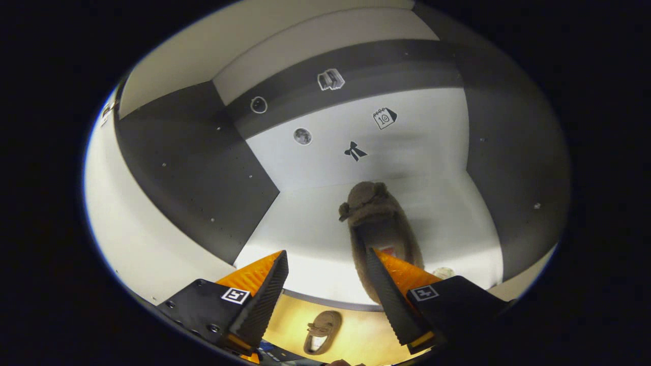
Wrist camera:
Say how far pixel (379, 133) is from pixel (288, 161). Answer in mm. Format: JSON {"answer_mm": 222}
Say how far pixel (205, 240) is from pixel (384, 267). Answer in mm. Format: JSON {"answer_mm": 314}
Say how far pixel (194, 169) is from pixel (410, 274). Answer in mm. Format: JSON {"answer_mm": 372}
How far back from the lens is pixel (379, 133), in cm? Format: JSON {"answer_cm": 27.6}
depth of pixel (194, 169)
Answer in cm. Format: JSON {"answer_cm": 24.0}
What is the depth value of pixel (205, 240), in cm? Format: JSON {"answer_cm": 23.3}
